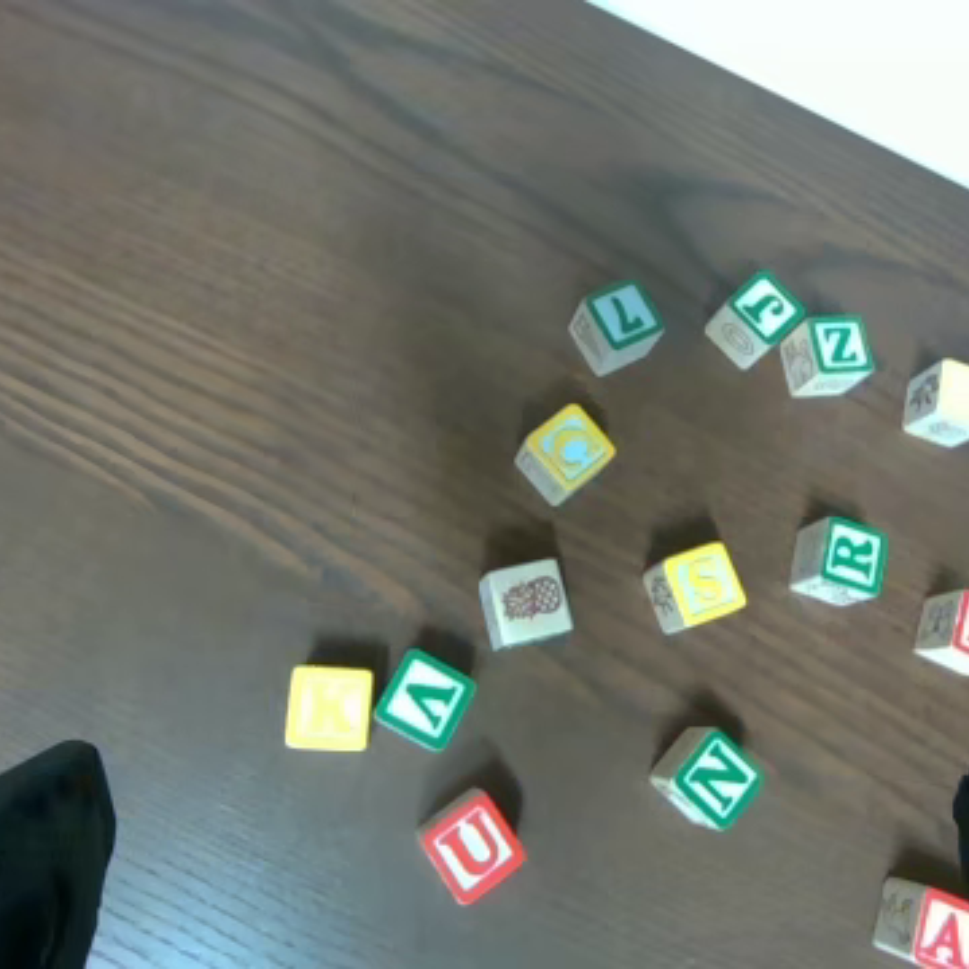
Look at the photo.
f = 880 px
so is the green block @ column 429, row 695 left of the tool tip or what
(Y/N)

Y

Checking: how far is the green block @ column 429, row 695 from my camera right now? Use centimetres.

34.0

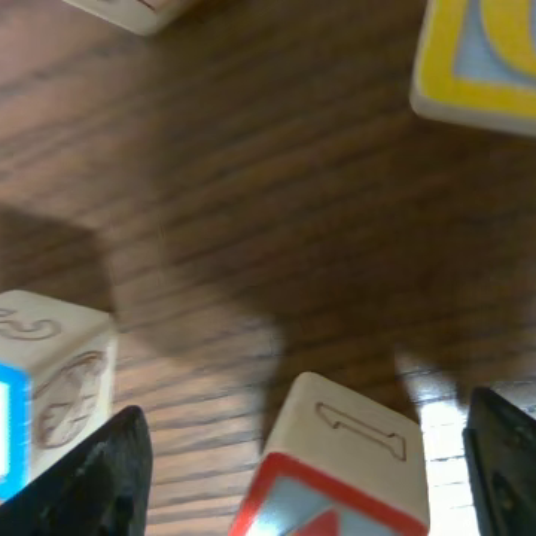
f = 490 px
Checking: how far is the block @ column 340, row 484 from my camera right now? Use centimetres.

7.8

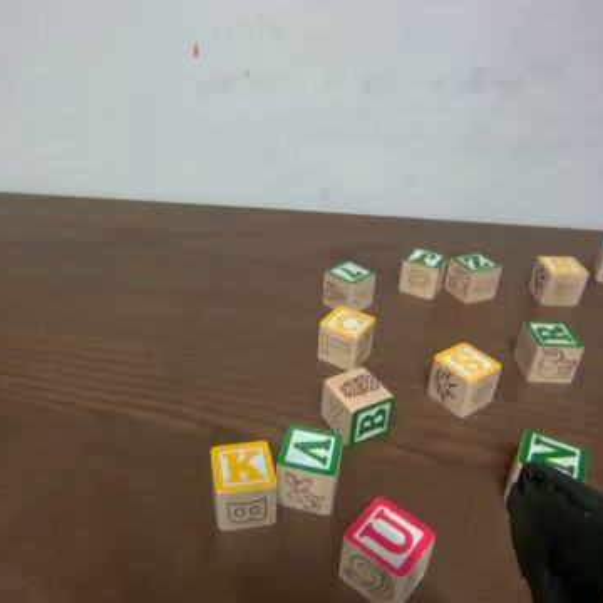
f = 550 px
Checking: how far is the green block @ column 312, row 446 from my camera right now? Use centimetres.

28.1

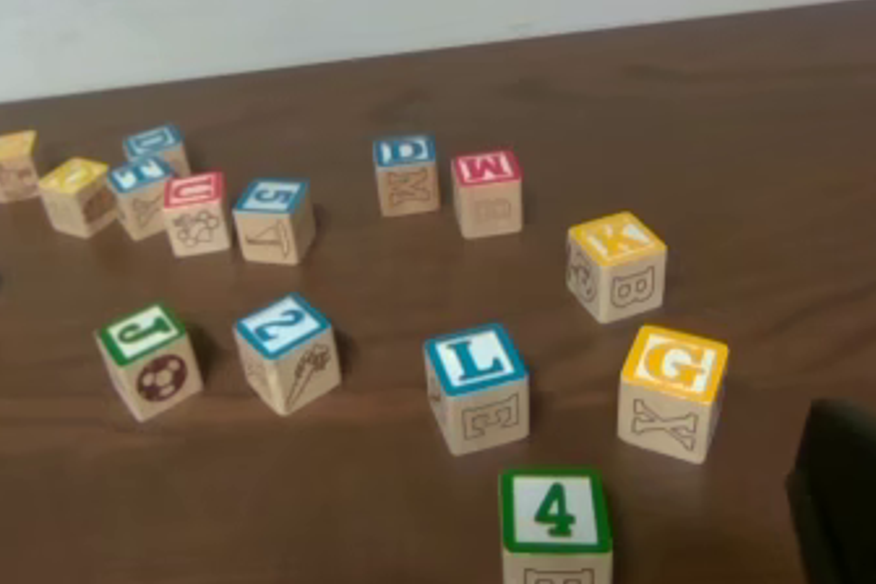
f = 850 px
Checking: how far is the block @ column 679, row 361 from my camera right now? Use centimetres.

28.8

